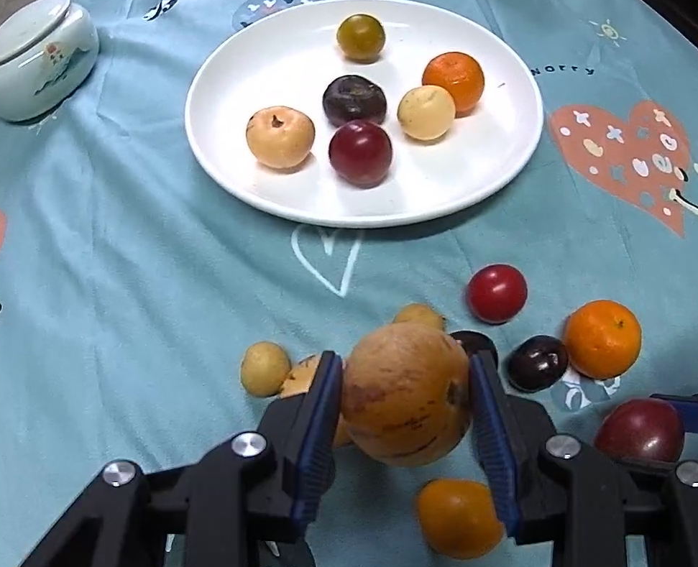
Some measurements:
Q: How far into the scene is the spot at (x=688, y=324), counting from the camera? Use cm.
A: The spot at (x=688, y=324) sits about 22.5 cm away.
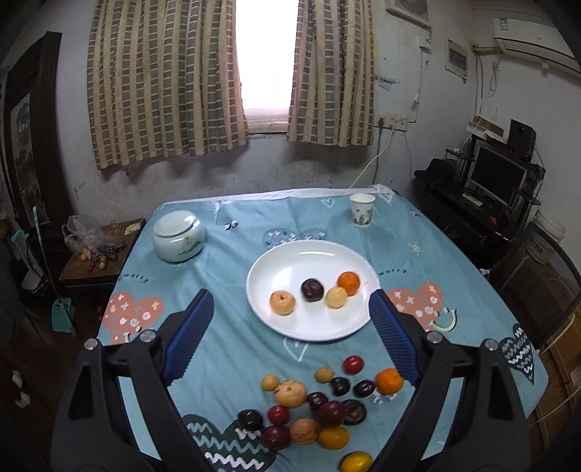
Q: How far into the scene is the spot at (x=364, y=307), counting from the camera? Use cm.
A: The spot at (x=364, y=307) sits about 37.9 cm away.
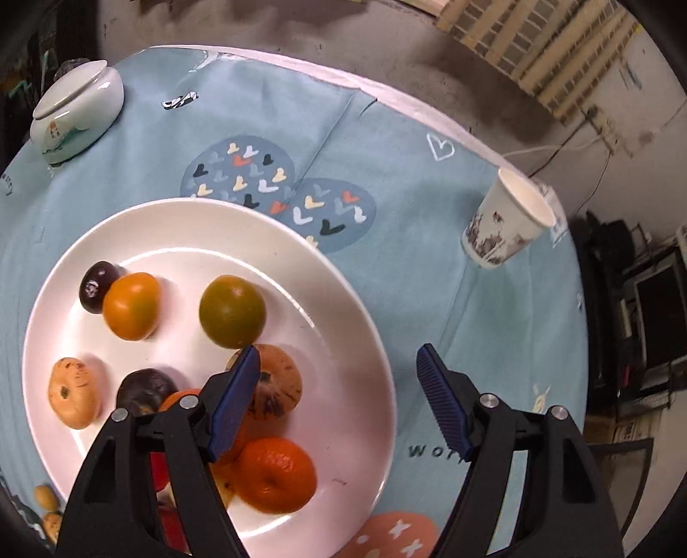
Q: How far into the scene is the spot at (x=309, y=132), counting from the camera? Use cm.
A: The spot at (x=309, y=132) sits about 23.2 cm away.
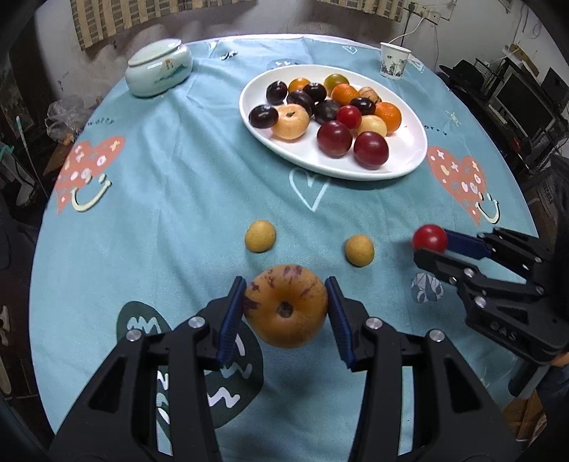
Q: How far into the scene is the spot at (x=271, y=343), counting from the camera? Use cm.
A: The spot at (x=271, y=343) sits about 10.2 cm away.
